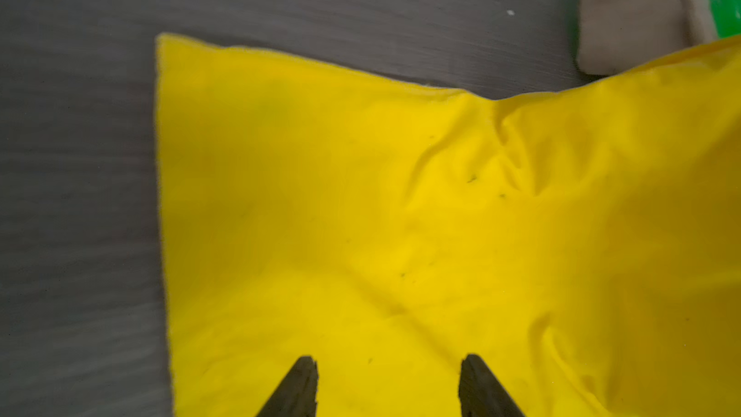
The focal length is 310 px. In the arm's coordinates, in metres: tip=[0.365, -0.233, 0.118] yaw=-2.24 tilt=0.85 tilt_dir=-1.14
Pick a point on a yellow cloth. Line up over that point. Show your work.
Yellow cloth: pixel (580, 235)
Going straight down, the gripper lands at: (304, 337)
Offset right in the picture ≈ 0.213 m
Offset up in the picture ≈ 0.064 m
Picture right, in the arm's axes = (cos(yaw), sin(yaw)) = (cos(-2.24), sin(-2.24)) = (-0.620, -0.784)
Picture up, in the arm's axes = (-sin(yaw), cos(yaw)) = (0.784, -0.620)
Move = offset right × picture right + offset up × picture up = 0.213 × (-0.620, -0.784) + 0.064 × (0.784, -0.620) = (-0.082, -0.207) m
Target = tip + move = (0.365, -0.233) + (-0.082, -0.207) = (0.283, -0.440) m
Length of the move = √((-0.082)² + (-0.207)²) = 0.223 m
Lined up already (within 0.02 m)? 0.223 ≥ 0.02, so no
